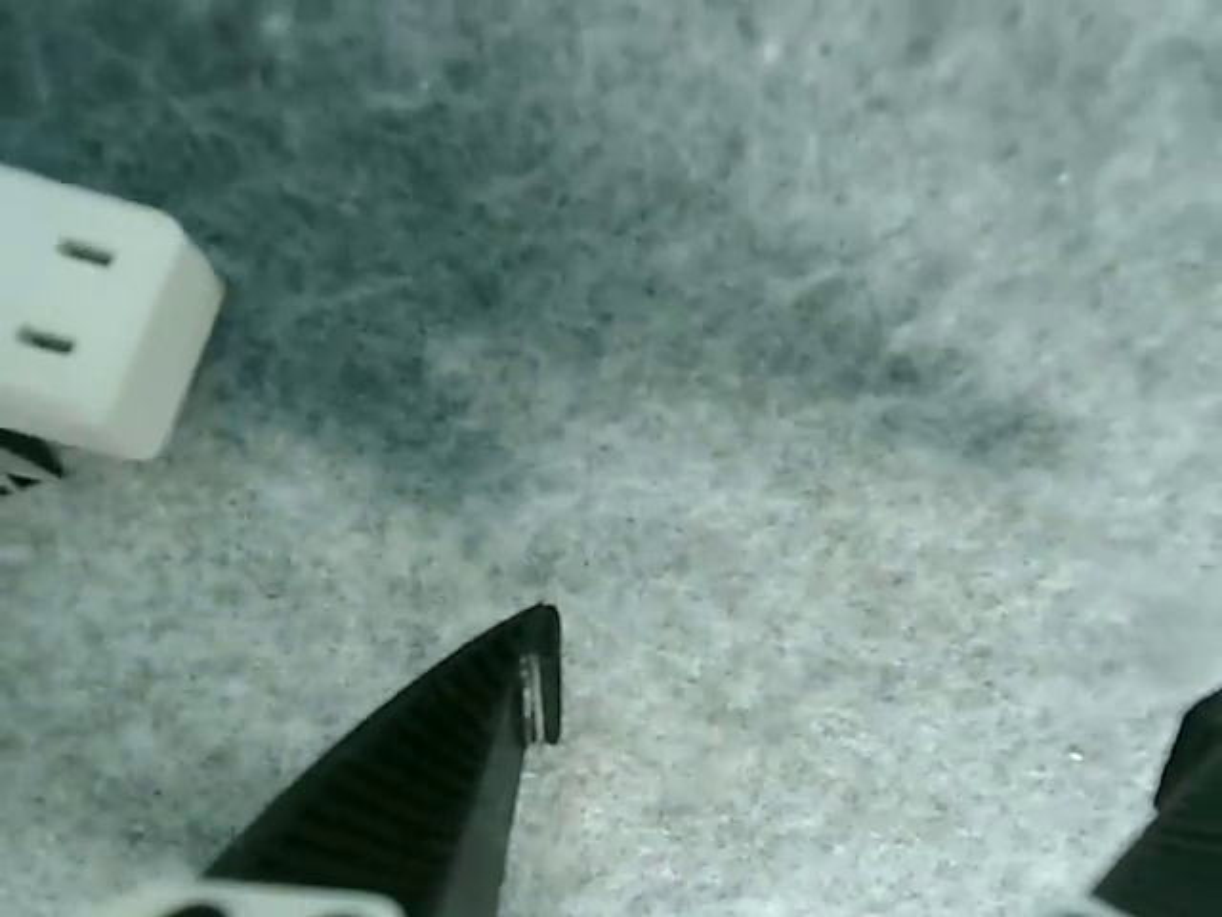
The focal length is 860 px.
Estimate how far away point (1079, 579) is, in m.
0.14
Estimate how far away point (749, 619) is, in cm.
14.3
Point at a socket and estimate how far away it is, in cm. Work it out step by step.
Location: (86, 335)
Endpoints: (53, 441), (121, 198)
Size in pixels = sqrt((121 - 53)^2 + (441 - 198)^2) = 252 px
Actual size: about 3.0 cm
Depth = focal length * actual size / size in pixels = 860 * 3.0 / 252 = 10.2 cm
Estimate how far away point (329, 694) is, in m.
0.15
